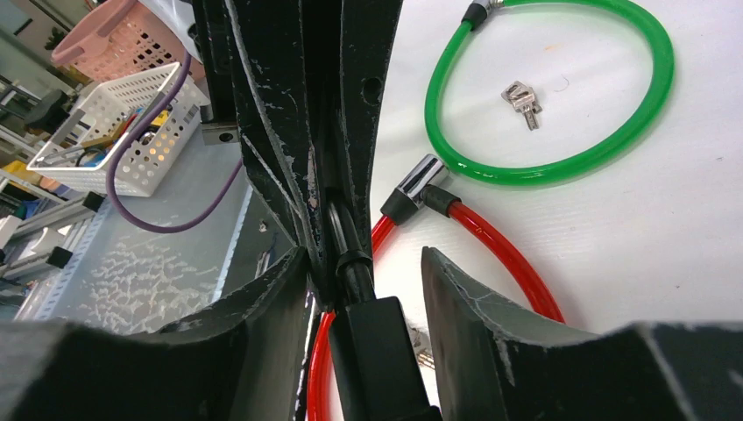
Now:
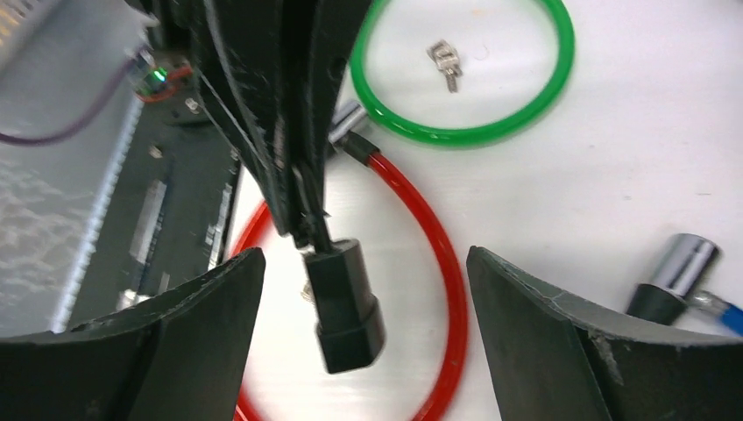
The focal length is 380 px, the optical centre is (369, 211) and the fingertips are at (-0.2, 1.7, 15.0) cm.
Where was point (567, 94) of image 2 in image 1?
[673, 106]
